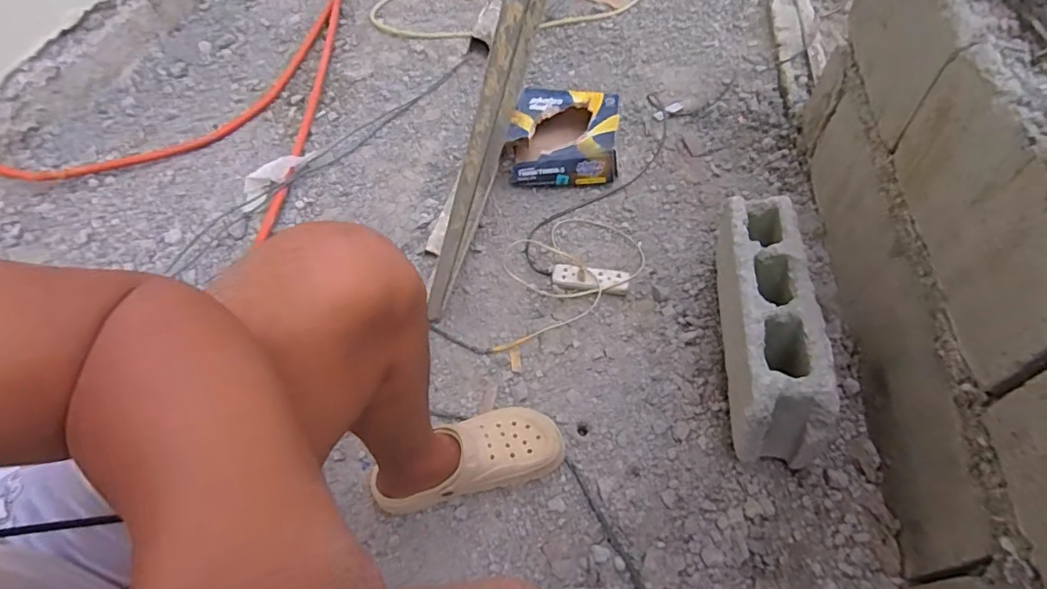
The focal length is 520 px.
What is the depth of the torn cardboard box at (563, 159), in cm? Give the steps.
Edge pixels: (506, 137), (615, 137)
Actual size ≈ 26.2 cm
Size in the image = 615 - 506 = 109 px
Depth = focal length · actual size / size in the image = 520 · 26.2 / 109 = 125.0 cm
